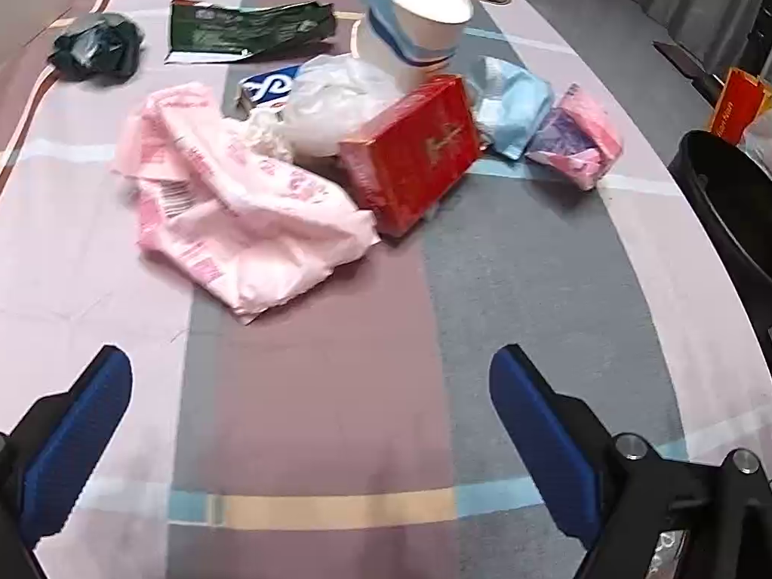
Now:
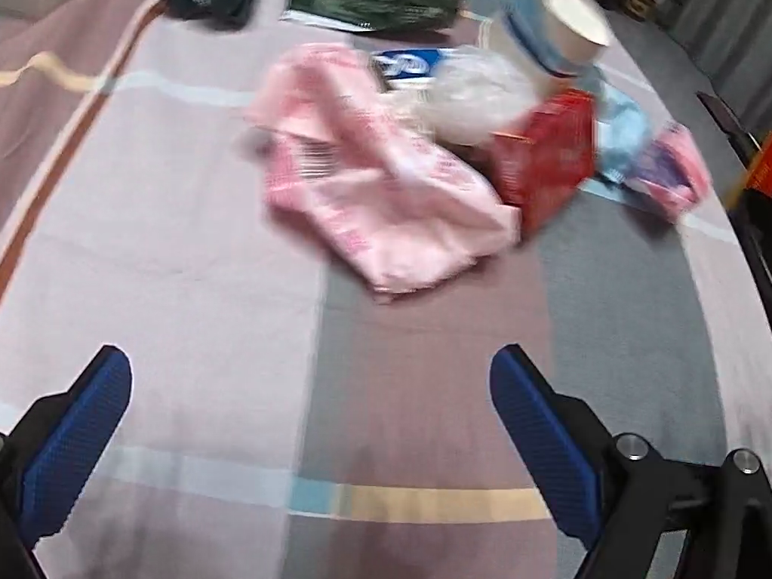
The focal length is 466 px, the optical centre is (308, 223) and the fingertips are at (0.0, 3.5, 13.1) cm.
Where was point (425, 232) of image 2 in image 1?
[276, 250]
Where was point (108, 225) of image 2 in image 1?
[13, 284]
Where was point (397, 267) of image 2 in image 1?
[247, 289]
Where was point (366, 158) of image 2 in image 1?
[209, 191]
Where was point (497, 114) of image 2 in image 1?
[350, 119]
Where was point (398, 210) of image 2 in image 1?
[248, 234]
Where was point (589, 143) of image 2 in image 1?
[467, 126]
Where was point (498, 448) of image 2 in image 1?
[373, 454]
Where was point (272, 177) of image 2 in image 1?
[143, 220]
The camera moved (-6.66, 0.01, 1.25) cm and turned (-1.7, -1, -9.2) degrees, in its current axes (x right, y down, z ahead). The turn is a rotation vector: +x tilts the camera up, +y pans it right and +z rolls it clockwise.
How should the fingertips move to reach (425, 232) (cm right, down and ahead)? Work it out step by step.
Match in image 1: (276, 250)
Lens distortion: small
Corrected for the turn = (276, 250) rotated by (1.7, 1, 9.2) degrees = (281, 231)
Disparity in x = 281 − 425 = -144 px
Pixels from centre = 281 − 308 = -27 px
Depth = (focal length × move right − pixels from centre × move ahead) ÷ disparity = (466 × (-6.66) − (-27) × 1.25) ÷ (-144) = (-3103.56 − (-33.75)) ÷ (-144) = -3069.81 ÷ (-144) = 21.3 cm
Right of the camera ≈ 5.5 cm
Down from the camera ≈ 0.4 cm
Offset = (right, down, depth) − fingertips = (5.5, 0.4, 21.3) − (0.0, 3.5, 13.1) = (5.5, -3.1, 8.2) cm
Between the fingers? no
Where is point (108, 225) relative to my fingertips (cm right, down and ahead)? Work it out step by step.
Match in image 1: (13, 284)
Lens distortion: too large to triangulate
Depth by eye ≈ 20.8 cm
Right of the camera ≈ -9.6 cm
Down from the camera ≈ 0.1 cm
Offset = (right, down, depth) − fingertips = (-9.6, 0.1, 20.8) − (0.0, 3.5, 13.1) = (-9.6, -3.4, 7.7) cm
Between the fingers? no
